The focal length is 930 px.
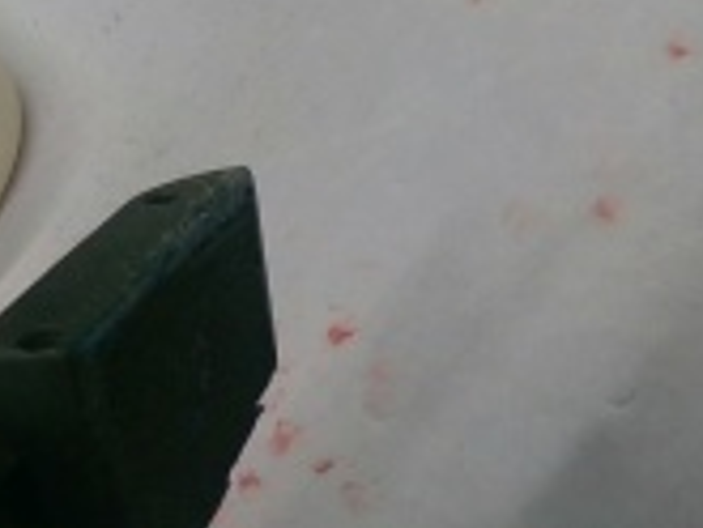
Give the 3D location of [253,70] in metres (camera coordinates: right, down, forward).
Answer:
(-0.018, -0.037, 0.187)

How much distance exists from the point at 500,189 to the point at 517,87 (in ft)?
0.064

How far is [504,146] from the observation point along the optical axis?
5.81 inches

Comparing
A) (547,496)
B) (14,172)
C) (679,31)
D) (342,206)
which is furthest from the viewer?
(14,172)

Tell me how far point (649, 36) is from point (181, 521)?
0.332 ft

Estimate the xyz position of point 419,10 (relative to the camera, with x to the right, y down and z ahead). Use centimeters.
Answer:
(1.3, -4.6, 17.2)

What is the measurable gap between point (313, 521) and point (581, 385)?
4.4 centimetres

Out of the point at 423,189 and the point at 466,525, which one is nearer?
the point at 466,525

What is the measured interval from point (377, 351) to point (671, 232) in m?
0.048

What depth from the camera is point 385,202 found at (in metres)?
0.155

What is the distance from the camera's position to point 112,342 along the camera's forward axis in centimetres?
8.0

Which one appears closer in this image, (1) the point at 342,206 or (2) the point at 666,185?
(2) the point at 666,185

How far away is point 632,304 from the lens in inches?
4.88

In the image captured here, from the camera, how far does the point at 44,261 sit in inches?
7.58

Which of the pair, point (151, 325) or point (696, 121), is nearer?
point (151, 325)

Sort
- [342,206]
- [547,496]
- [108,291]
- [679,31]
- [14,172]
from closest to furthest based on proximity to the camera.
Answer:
[108,291], [547,496], [679,31], [342,206], [14,172]

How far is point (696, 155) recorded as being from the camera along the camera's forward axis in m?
0.129

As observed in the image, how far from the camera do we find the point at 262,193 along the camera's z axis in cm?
17.1

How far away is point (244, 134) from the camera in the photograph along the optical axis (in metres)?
0.181

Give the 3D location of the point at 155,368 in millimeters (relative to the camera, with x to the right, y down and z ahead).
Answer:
(-17, 9, 87)

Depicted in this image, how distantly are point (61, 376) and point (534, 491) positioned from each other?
6.6 centimetres

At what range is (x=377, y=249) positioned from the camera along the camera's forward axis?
152 mm

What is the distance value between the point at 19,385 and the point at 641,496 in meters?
0.073
